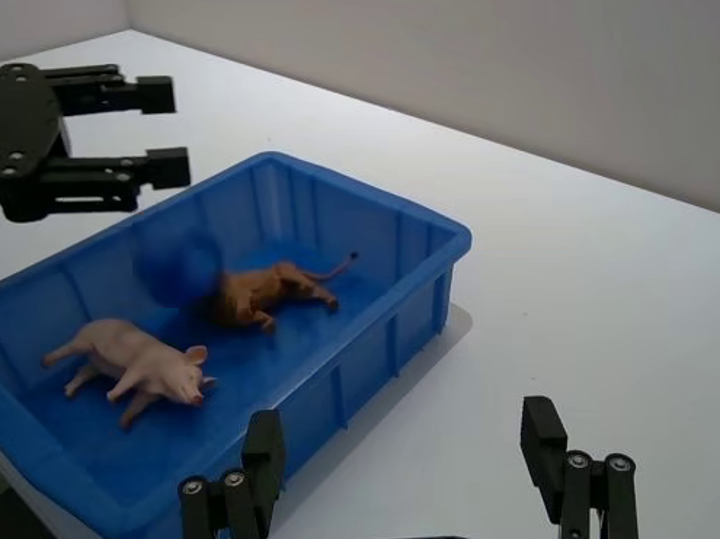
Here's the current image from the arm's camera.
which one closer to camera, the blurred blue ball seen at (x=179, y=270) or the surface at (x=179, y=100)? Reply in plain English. From the camera's viewpoint, the closer of the blurred blue ball seen at (x=179, y=270) and the surface at (x=179, y=100) is the blurred blue ball seen at (x=179, y=270).
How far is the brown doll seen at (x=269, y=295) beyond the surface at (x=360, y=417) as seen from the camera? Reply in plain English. The camera's distance to the brown doll seen at (x=269, y=295) is greater than its distance to the surface at (x=360, y=417) by 53 mm.
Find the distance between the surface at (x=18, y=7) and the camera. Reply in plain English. From where the picture was taken, the surface at (x=18, y=7) is about 798 mm away.
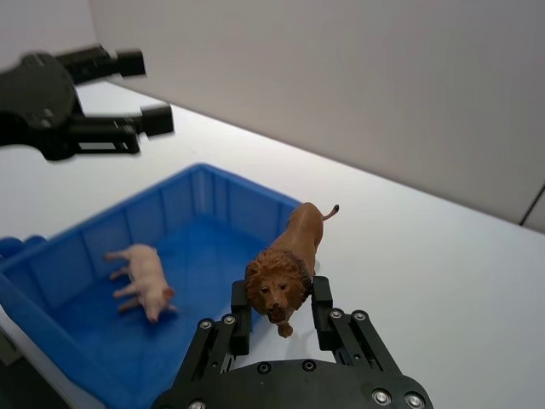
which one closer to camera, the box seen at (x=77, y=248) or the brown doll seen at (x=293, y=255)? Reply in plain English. From the camera's viewpoint, the closer of the box seen at (x=77, y=248) and the brown doll seen at (x=293, y=255) is the brown doll.
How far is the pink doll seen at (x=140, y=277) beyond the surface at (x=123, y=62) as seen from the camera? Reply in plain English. The camera's distance to the pink doll seen at (x=140, y=277) is greater than its distance to the surface at (x=123, y=62) by 59 mm.
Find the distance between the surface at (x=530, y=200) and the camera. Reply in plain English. From where the picture was taken, the surface at (x=530, y=200) is about 468 mm away.
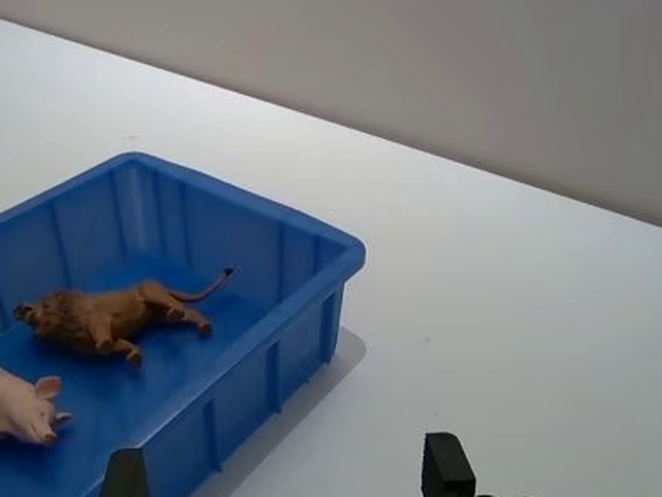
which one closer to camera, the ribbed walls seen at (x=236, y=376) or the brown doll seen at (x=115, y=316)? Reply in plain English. From the camera's viewpoint, the closer of the ribbed walls seen at (x=236, y=376) and the brown doll seen at (x=115, y=316) is the ribbed walls.
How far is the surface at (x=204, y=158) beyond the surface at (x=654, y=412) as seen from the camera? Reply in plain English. The camera's distance to the surface at (x=204, y=158) is greater than its distance to the surface at (x=654, y=412) by 204 mm.
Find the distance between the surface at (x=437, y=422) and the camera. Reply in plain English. From where the picture was taken, the surface at (x=437, y=422) is about 346 mm away.
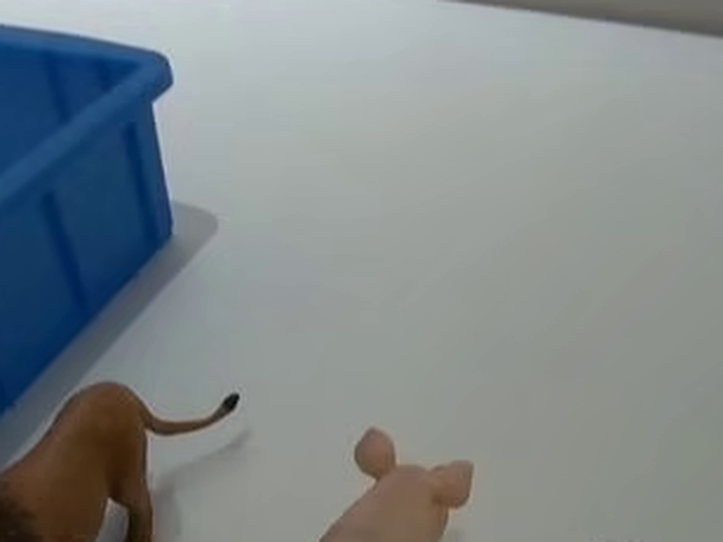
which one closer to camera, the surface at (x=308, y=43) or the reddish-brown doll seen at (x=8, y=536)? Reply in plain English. From the camera's viewpoint, the closer of the surface at (x=308, y=43) and the reddish-brown doll seen at (x=8, y=536) is the reddish-brown doll seen at (x=8, y=536).
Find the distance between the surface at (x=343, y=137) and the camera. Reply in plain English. From where the picture was taken, the surface at (x=343, y=137) is about 437 mm away.
